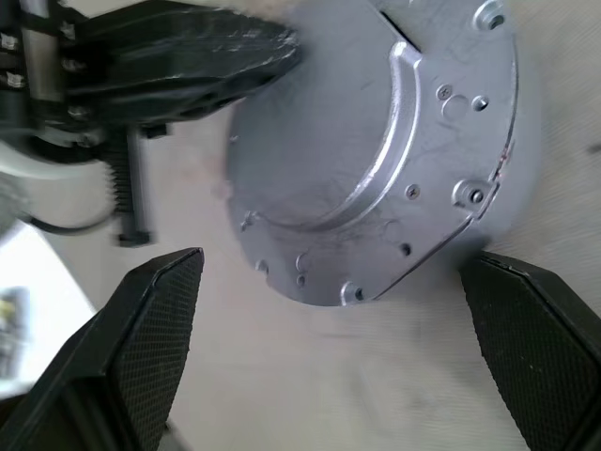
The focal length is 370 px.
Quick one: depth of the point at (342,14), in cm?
10.4 cm
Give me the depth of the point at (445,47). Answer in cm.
8.3 cm
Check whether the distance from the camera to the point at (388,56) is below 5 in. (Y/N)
Y
